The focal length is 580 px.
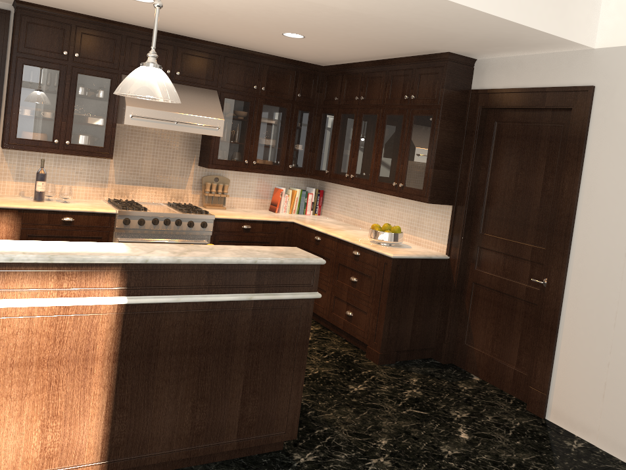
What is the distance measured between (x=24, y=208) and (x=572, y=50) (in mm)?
4424

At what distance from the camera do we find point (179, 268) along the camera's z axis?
108 inches

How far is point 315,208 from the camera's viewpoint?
674 cm

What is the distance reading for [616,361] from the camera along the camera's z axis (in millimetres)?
3734

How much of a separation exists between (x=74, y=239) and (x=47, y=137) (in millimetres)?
932

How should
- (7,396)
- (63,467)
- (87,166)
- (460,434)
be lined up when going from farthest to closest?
(87,166), (460,434), (63,467), (7,396)

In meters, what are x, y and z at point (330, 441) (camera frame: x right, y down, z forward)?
(0.10, 1.19, 3.50)

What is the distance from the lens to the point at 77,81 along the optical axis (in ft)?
16.7

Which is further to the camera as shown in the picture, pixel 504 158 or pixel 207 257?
pixel 504 158

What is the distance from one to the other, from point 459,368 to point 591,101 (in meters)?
2.40

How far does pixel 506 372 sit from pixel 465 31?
2.59m

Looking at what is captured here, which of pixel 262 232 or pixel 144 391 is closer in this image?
pixel 144 391

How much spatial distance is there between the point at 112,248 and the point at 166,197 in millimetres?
3370

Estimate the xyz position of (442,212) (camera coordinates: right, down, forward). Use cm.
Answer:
(114, -19, 509)

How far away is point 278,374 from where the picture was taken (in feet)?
10.3

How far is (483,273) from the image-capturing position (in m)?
4.78

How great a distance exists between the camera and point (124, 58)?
17.2 ft

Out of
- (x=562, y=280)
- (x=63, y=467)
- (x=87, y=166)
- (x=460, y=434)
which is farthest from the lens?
(x=87, y=166)

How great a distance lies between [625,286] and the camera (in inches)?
145

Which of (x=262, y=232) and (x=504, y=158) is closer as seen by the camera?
(x=504, y=158)

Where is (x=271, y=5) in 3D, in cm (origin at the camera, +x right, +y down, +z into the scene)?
(-28, -154, 380)

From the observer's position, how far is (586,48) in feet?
12.7

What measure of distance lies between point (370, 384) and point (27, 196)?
3.49m
